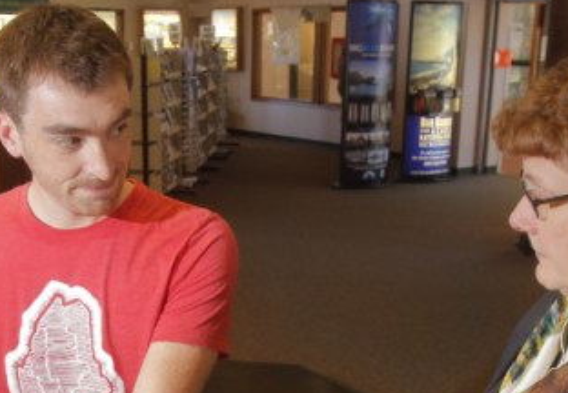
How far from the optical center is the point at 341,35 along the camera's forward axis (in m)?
13.2

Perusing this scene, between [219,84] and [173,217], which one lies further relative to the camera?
[219,84]

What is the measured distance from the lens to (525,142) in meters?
1.19

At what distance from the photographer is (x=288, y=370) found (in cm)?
468

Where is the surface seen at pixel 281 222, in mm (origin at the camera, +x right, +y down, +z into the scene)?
(-43, 271, 8402)

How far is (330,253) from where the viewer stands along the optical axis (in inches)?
287

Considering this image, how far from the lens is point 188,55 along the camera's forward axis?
1059 centimetres

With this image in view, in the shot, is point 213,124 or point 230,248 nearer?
point 230,248

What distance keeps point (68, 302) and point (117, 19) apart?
13968 millimetres

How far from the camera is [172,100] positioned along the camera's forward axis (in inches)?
382

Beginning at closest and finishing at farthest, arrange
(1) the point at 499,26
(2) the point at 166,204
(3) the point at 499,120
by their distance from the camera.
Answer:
1. (3) the point at 499,120
2. (2) the point at 166,204
3. (1) the point at 499,26

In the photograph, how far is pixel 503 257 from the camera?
24.0ft

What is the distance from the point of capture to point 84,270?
4.67 feet

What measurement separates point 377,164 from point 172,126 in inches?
101

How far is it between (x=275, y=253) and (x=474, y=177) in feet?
15.8

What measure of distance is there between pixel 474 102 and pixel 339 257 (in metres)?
4.84

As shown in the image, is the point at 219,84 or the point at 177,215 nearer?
the point at 177,215

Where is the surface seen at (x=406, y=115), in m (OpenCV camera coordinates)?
(1.46, -0.96, 10.61)

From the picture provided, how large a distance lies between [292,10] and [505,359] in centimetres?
1226

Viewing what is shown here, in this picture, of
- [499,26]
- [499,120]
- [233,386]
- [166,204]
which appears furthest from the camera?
[499,26]

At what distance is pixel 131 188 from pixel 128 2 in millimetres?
13885

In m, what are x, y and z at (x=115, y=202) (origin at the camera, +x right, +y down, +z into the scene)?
(-0.30, 0.01, 1.44)

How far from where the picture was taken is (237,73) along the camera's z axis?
588 inches
